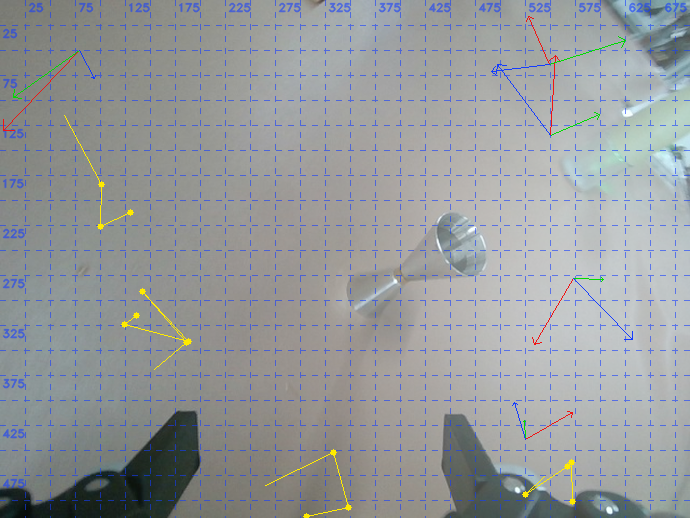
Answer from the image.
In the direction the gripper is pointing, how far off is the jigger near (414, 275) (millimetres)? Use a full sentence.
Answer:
The fingertips would draw level with the jigger near (414, 275) after a forward move of 151 millimeters.
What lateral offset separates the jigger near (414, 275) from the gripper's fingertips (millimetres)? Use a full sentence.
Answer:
The side offset from the fingertips to the jigger near (414, 275) works out to 59 millimeters to the right.
